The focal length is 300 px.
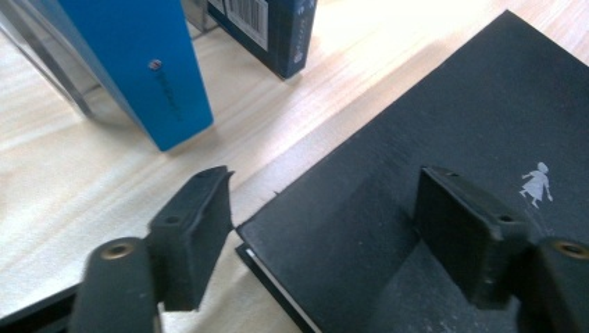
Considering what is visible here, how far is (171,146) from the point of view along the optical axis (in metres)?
0.137

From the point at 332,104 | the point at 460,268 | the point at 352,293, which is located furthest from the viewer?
the point at 332,104

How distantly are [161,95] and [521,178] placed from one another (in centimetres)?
15.0

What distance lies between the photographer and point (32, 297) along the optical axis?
107 millimetres

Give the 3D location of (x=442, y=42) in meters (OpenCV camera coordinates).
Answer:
(0.109, -0.092, 0.221)

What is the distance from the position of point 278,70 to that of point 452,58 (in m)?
0.091

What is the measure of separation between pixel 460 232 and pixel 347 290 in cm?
3.9

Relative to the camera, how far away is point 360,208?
0.108 metres

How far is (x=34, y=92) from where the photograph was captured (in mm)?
140

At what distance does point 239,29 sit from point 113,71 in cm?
9.4

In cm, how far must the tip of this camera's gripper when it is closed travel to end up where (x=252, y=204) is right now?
3.9

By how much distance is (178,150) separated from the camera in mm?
142

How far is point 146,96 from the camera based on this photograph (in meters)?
0.103

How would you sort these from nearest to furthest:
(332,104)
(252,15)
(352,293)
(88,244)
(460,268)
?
(460,268) < (352,293) < (88,244) < (252,15) < (332,104)

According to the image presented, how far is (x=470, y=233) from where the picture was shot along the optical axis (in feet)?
0.229

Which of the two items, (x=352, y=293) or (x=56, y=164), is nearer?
(x=352, y=293)

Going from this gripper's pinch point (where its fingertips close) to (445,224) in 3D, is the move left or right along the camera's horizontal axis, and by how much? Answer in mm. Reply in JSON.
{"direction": "right", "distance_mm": 30}

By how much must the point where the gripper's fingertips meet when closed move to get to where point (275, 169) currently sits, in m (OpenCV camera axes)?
(-0.019, -0.006, 0.034)

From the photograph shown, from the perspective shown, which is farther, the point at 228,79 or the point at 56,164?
the point at 228,79

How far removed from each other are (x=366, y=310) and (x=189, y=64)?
99mm

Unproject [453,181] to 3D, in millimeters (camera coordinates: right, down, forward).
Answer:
(44, 4, 83)

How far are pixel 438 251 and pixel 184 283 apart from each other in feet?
0.217

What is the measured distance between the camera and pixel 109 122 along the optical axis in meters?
0.141

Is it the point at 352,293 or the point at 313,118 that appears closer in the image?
the point at 352,293

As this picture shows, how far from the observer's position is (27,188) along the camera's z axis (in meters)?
0.122

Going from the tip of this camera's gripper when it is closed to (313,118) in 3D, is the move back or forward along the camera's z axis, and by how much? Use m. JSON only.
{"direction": "forward", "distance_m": 0.052}

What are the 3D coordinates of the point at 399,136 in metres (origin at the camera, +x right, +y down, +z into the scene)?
(0.043, -0.012, 0.125)
